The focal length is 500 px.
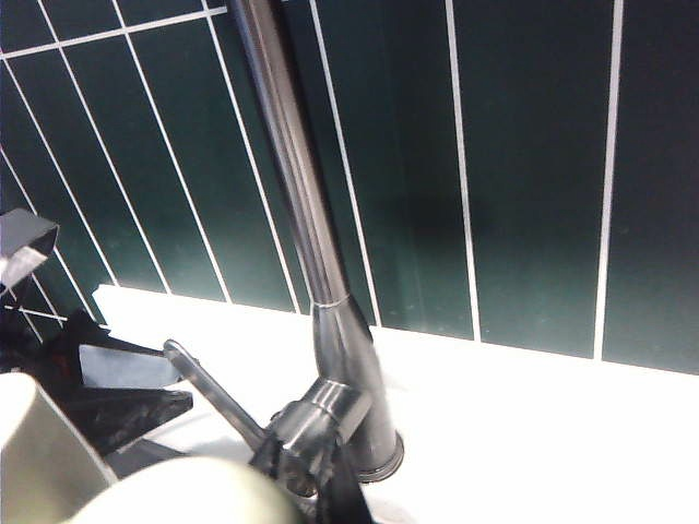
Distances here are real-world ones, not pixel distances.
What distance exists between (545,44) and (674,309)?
16.5 centimetres

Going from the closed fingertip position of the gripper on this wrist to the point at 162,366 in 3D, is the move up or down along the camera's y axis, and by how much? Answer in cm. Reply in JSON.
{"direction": "down", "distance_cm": 2.8}

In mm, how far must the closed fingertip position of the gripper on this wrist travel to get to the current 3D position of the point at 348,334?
200

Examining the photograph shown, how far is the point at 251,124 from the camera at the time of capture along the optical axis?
34.7 centimetres

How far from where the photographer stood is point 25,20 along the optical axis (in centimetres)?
39.2

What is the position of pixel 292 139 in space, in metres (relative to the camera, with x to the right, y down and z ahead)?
(-0.030, -0.058, 0.236)

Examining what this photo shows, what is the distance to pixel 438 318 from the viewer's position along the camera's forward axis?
0.364 m

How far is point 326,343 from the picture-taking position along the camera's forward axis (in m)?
0.295

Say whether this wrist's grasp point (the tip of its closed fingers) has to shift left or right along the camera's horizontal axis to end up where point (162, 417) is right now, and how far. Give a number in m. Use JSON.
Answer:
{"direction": "left", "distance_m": 0.095}

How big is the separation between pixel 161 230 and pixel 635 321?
383 mm

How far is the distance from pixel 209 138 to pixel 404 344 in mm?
214

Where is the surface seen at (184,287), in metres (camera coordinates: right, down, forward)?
(-0.167, 0.026, 0.484)

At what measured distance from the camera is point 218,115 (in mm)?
356

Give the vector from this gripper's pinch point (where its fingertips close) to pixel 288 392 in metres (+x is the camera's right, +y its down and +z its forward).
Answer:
(-0.049, 0.077, 0.334)

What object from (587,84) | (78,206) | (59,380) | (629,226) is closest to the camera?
(587,84)

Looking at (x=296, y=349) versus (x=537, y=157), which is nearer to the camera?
(x=537, y=157)

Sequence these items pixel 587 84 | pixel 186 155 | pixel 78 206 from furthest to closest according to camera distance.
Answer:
pixel 78 206, pixel 186 155, pixel 587 84

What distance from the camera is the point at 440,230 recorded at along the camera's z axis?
324 mm

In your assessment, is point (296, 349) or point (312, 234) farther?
point (296, 349)

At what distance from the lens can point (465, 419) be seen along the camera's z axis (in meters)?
0.373

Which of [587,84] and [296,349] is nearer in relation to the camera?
[587,84]

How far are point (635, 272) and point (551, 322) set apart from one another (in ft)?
0.201

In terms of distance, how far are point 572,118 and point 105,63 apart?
334 millimetres

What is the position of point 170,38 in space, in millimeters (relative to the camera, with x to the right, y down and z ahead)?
(-126, -151, 340)

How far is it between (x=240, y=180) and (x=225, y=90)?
67 millimetres

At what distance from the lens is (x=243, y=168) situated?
372 mm

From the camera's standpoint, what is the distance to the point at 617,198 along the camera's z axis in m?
0.266
